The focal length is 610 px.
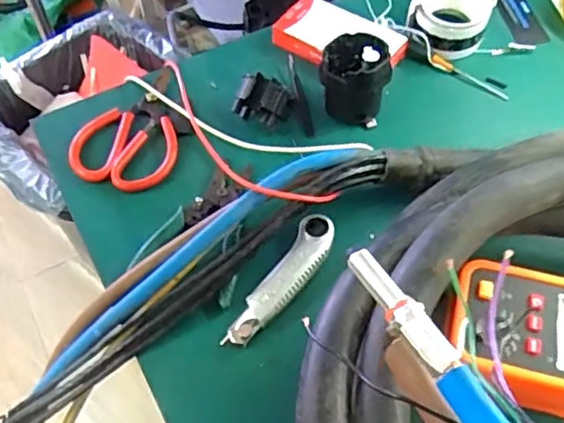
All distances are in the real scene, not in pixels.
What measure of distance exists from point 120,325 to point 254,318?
0.412 ft

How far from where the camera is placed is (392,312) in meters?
0.277

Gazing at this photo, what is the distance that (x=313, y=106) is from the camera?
725 mm

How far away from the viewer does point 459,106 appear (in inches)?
28.83

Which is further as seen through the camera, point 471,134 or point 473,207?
point 471,134

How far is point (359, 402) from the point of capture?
43.0 centimetres

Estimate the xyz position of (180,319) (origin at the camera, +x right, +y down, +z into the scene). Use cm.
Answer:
(-9.3, 9.8, 55.0)

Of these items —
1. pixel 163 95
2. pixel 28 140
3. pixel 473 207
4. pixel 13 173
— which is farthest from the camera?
pixel 28 140

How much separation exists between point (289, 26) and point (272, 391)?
45.0 cm

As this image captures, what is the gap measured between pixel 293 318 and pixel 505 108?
381 mm

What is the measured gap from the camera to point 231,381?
53.7cm

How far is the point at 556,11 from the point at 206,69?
0.466m

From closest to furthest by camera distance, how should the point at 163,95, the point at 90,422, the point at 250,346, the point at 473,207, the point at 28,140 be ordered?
1. the point at 473,207
2. the point at 250,346
3. the point at 163,95
4. the point at 28,140
5. the point at 90,422

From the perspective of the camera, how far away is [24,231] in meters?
1.642

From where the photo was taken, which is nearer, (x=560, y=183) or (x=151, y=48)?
(x=560, y=183)

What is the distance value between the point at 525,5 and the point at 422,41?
0.173m

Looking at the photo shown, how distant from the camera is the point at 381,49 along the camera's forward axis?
0.657 meters

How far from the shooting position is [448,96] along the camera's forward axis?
0.739 meters

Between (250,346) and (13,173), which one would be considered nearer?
(250,346)

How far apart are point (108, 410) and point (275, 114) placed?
0.983 meters

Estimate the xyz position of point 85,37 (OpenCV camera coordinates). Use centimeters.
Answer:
(-42.1, -37.2, 129.1)

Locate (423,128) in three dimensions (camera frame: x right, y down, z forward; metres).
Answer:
(0.165, -0.097, 0.724)

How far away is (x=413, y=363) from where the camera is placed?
28.4cm
